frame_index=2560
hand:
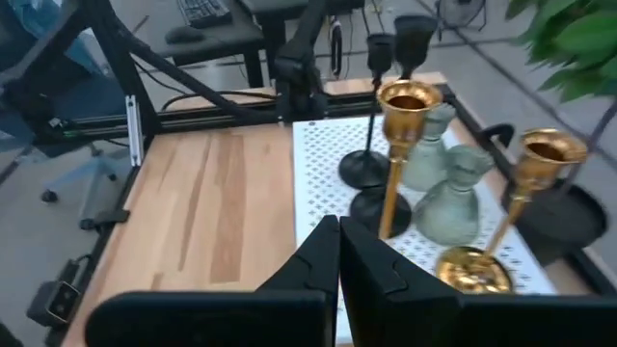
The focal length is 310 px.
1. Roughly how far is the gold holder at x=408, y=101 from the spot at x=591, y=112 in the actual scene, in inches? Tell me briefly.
120.4 in or so.
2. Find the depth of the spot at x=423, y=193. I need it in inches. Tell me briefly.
Maybe 14.6 in.
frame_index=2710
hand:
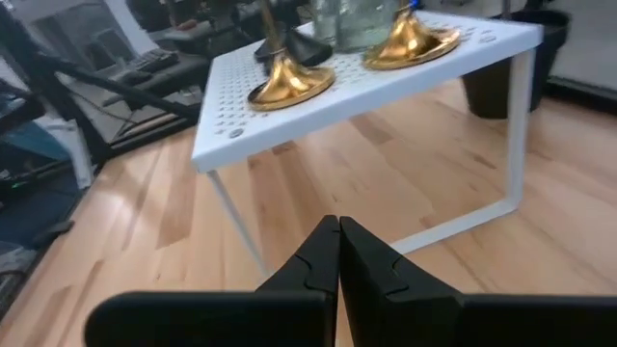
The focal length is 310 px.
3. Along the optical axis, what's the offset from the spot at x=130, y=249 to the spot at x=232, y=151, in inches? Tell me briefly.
Just about -9.2 in.
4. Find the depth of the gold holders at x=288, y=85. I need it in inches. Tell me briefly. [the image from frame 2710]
It's 7.5 in away.
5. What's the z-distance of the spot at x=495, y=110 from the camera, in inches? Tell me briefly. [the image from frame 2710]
About 15.3 in from the camera.
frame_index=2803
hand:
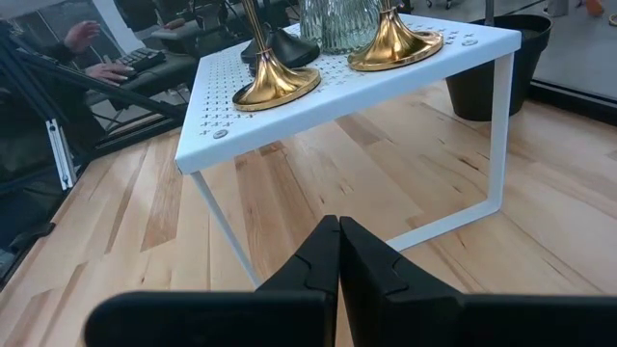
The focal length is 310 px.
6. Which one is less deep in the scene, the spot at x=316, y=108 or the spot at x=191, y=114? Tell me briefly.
Closer: the spot at x=316, y=108
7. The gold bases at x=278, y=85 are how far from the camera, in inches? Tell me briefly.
7.7 in from the camera.
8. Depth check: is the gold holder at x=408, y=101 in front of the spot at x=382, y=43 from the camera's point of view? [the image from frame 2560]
yes
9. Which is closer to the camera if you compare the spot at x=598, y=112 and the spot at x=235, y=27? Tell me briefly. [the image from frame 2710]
That would be the spot at x=598, y=112.
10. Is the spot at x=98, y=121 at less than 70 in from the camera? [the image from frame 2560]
yes
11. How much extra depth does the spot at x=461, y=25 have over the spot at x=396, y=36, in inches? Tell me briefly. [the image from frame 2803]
Estimated 1.7 in.
